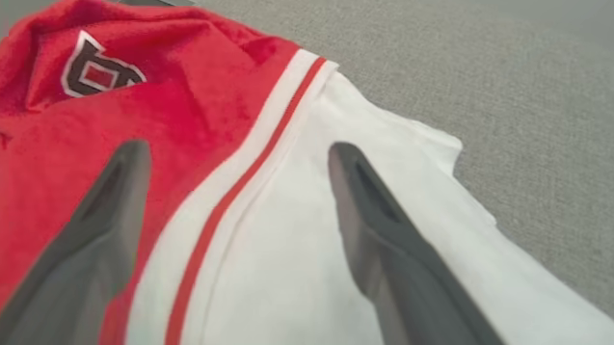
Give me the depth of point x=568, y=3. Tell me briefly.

Point x=568, y=3 is at a depth of 570 millimetres.

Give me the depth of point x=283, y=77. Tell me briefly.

Point x=283, y=77 is at a depth of 183 millimetres.

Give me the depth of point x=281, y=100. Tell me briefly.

Point x=281, y=100 is at a depth of 176 millimetres.

